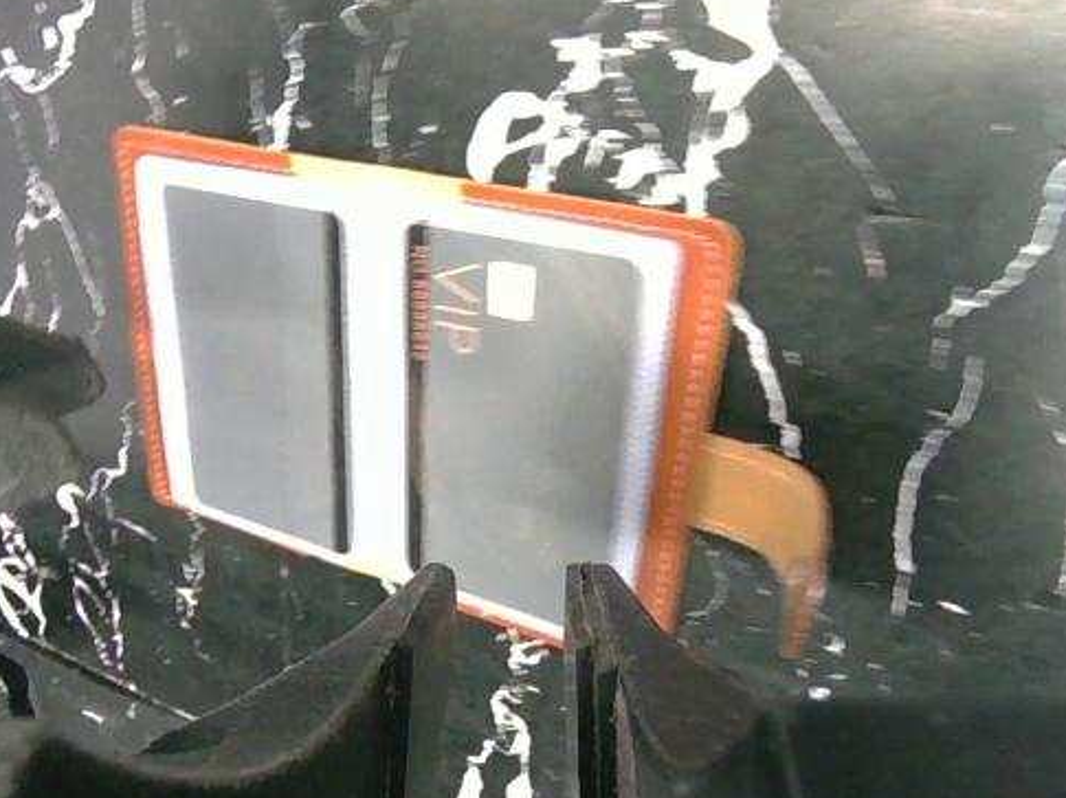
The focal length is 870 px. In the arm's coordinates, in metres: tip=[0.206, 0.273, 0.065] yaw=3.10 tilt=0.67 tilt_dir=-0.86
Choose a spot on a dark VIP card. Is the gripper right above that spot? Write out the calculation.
Dark VIP card: pixel (522, 324)
Going straight down, the gripper lands at: (601, 496)
Offset right in the picture ≈ -0.019 m
Offset up in the picture ≈ 0.034 m
Picture right, in the arm's axes = (cos(yaw), sin(yaw)) = (cos(3.10), sin(3.10)) = (-0.999, 0.042)
Picture up, in the arm's axes = (-sin(yaw), cos(yaw)) = (-0.042, -0.999)
Move = offset right * picture right + offset up * picture up = -0.019 * (-0.999, 0.042) + 0.034 * (-0.042, -0.999) = (0.018, -0.035) m
Target = tip + move = (0.206, 0.273) + (0.018, -0.035) = (0.224, 0.238) m
Distance to move = sqrt(0.018^2 + (-0.035)^2) = 0.039 m
Lined up (within 0.02 m)? 0.039 >= 0.02, so no
